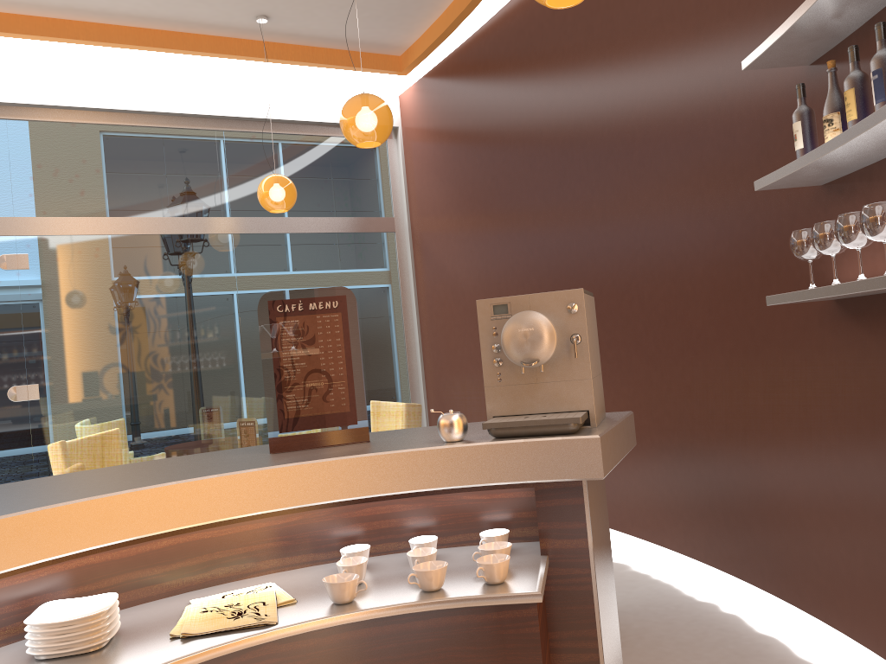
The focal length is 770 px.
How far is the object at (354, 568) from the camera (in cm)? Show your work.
Edges: (336, 564), (367, 564)
True size ≈ 7.0 cm
Size in pixels = 367 − 336 = 31 px
Depth = focal length × true size ÷ size in pixels = 770 × 7.0 ÷ 31 = 173.9 cm
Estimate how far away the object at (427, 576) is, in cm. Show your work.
Edges: (408, 577), (445, 577)
True size ≈ 7.8 cm
Size in pixels = 445 − 408 = 37 px
Depth = focal length × true size ÷ size in pixels = 770 × 7.8 ÷ 37 = 162.3 cm
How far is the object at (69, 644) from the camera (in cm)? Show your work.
Edges: (26, 646), (119, 621)
True size ≈ 18.7 cm
Size in pixels = √((119 − 26)² + (646 − 621)²) = 96 px
Depth = focal length × true size ÷ size in pixels = 770 × 18.7 ÷ 96 = 150.0 cm
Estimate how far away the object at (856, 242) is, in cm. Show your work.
Edges: (845, 212), (863, 280)
True size ≈ 21.8 cm
Size in pixels = √((863 − 845)² + (280 − 212)²) = 70 px
Depth = focal length × true size ÷ size in pixels = 770 × 21.8 ÷ 70 = 239.8 cm
